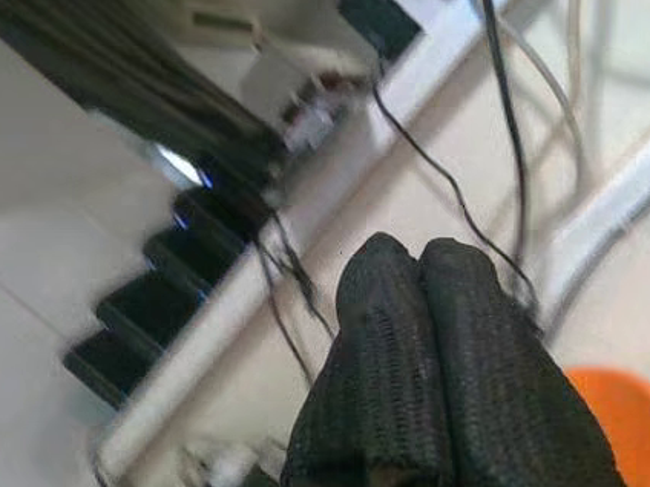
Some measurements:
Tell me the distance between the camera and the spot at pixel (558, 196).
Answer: The camera is 54.0 cm from the spot at pixel (558, 196).
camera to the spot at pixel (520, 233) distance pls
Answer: Maybe 48.7 cm.
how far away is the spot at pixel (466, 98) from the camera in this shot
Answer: About 53.1 cm.
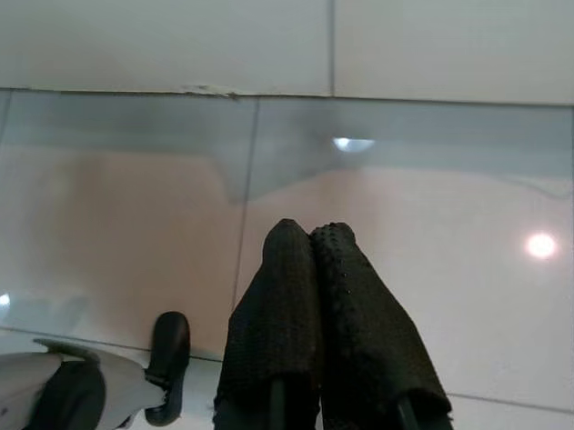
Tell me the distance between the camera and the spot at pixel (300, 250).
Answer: The camera is 7.6 cm from the spot at pixel (300, 250).
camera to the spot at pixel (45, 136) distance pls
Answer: Maybe 85.1 cm.
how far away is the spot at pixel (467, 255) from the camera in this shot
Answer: About 65.0 cm.
